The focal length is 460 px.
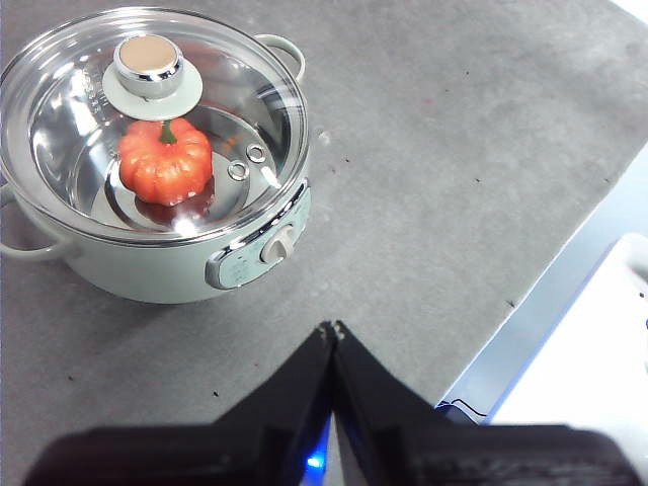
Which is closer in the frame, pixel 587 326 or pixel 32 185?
pixel 32 185

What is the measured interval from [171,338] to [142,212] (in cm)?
12.1

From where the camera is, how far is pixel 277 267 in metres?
0.48

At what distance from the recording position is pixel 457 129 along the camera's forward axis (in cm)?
60.5

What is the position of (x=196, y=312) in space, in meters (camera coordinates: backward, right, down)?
(-0.447, -0.131, 0.067)

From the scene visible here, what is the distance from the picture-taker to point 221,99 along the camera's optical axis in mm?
450

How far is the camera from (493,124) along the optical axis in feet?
2.03

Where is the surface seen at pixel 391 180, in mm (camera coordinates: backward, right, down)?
(-552, 72, -76)

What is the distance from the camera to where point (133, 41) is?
1.109 feet

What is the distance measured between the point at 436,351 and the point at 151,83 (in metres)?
0.35

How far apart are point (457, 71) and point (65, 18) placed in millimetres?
529

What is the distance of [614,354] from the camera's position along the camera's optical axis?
0.49m

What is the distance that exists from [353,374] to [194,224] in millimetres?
353

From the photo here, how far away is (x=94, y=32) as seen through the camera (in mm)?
404

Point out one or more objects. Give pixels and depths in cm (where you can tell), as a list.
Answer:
- orange pumpkin (164, 162): 39.3 cm
- pot (182, 248): 33.8 cm
- blue strip (547, 303)

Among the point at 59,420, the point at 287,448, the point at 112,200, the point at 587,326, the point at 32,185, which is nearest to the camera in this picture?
the point at 287,448

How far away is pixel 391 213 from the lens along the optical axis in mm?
531

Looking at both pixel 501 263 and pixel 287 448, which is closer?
pixel 287 448
